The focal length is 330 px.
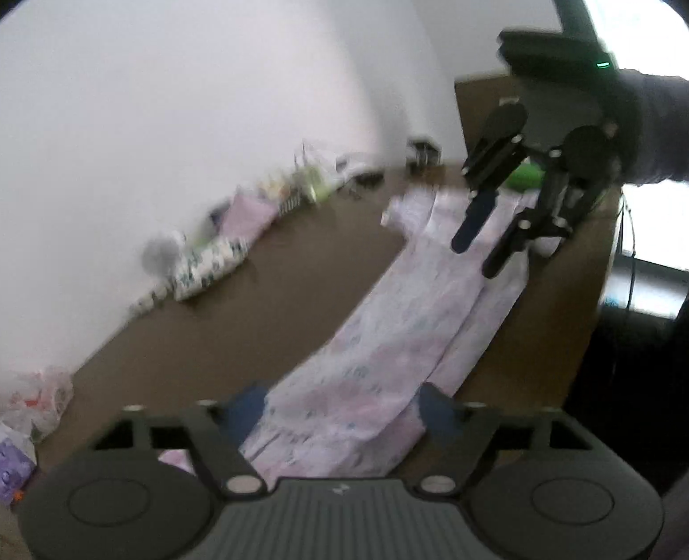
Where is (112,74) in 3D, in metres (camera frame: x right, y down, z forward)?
(-0.552, -0.514, 0.532)

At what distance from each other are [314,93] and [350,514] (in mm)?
1044

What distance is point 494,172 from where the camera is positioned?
0.23m

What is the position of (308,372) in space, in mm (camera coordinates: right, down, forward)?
(-32, 82, 284)

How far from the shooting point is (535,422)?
0.08 m

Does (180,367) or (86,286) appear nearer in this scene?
(180,367)

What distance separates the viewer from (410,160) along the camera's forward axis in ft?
2.33

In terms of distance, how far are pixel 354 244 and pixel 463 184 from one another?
0.780ft

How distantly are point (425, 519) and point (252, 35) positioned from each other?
1050 mm

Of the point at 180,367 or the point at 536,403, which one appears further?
the point at 180,367

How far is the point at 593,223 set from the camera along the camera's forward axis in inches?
12.23

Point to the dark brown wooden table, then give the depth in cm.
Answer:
(253,317), 43.1 cm

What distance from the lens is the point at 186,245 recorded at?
703mm

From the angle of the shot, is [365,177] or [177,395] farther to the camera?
[365,177]

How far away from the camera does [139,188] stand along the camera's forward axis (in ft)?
2.15

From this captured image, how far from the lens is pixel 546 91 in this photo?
0.603 ft

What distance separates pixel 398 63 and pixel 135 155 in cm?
96.6

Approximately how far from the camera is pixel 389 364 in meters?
0.25
